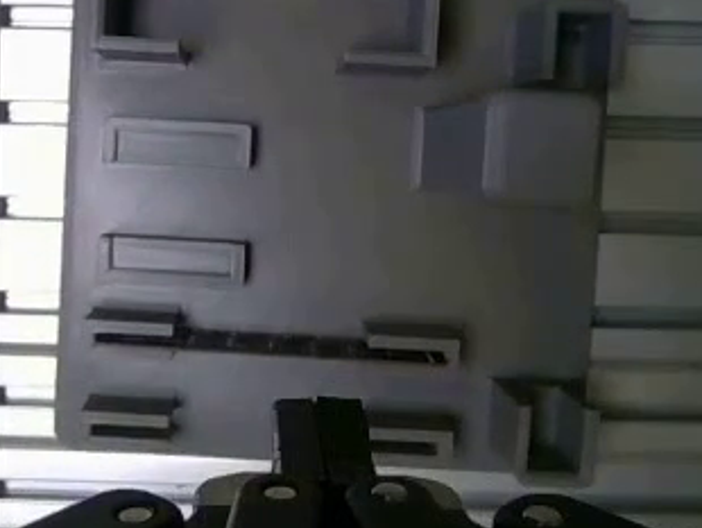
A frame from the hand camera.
Prompt: Find a grey holder tray. Give the pixel, then the depth in cm. Not visible? Then just say "null".
Response: x=313, y=89, 35.6 centimetres

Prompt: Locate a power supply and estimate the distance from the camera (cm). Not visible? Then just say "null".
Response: null

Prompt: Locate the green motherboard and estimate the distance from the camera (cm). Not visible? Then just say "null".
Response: null

Prompt: what is distance of the point at x=220, y=440 to the camera
Response: 37.0 centimetres

